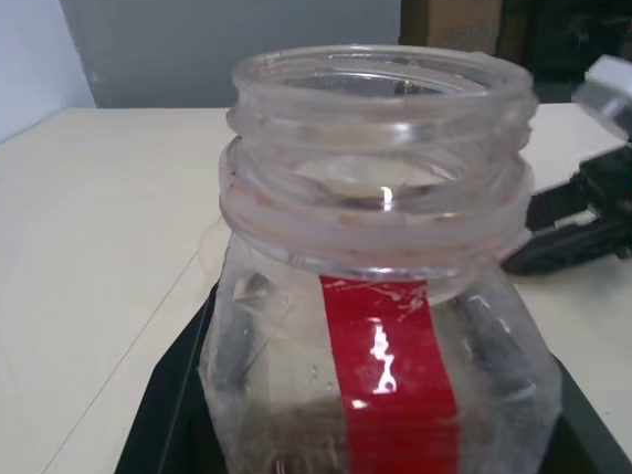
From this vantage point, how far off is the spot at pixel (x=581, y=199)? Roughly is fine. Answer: Roughly 26 centimetres
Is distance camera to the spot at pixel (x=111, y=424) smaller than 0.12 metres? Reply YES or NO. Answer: NO
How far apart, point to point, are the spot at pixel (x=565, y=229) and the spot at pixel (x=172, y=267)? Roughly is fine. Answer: Roughly 26 centimetres
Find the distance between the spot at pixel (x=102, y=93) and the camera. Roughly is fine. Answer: Roughly 76 centimetres
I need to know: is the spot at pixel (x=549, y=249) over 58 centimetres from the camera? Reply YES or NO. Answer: NO
